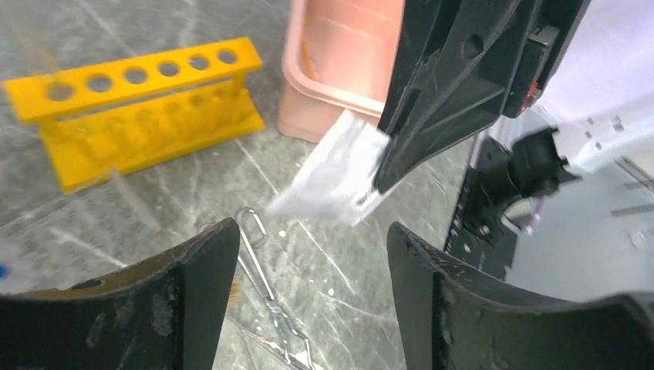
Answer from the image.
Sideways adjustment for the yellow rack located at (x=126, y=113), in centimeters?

Probably 22.7 cm to the left.

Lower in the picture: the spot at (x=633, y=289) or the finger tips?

In the picture, the spot at (x=633, y=289) appears lower than the finger tips.

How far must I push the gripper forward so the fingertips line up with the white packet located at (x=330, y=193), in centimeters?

Approx. 1.7 cm.

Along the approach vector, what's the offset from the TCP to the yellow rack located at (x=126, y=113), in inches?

Looks like 8.8 in.

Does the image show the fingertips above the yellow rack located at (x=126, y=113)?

No.

